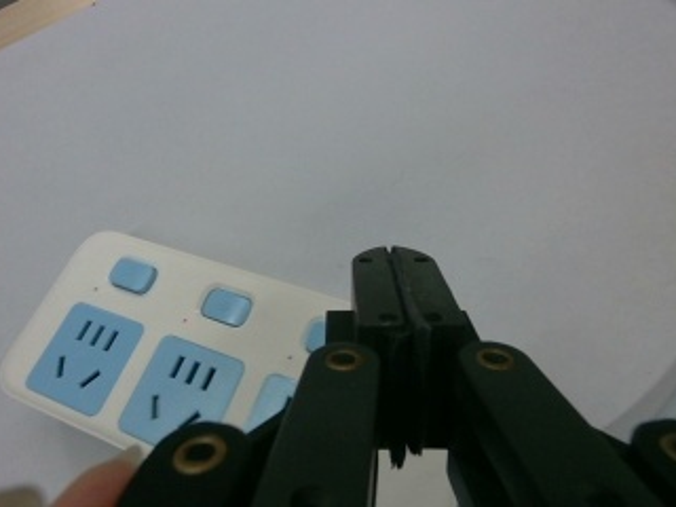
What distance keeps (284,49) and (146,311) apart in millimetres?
177

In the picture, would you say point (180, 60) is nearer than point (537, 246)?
No

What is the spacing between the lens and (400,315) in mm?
82

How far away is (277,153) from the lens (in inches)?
9.24

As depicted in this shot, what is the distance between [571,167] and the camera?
0.20 m

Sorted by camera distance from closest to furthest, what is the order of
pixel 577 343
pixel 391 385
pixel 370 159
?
pixel 391 385
pixel 577 343
pixel 370 159

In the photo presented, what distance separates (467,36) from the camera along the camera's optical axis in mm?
253

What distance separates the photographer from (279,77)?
0.26 metres

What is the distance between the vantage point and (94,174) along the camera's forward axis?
0.25 metres

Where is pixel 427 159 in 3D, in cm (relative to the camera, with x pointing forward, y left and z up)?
(21.9, -4.3, 4.5)

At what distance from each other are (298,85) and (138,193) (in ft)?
0.34

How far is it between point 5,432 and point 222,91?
0.634 feet

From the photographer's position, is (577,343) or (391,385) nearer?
(391,385)

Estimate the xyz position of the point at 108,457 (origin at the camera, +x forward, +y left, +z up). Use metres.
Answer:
(0.179, 0.089, -0.079)

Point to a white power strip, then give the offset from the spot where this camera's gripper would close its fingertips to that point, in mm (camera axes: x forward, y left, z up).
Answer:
(167, 349), offset (50, 73, -26)

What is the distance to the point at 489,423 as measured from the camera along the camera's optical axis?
5.9 centimetres

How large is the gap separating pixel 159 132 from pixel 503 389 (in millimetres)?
243

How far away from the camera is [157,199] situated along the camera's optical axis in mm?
233
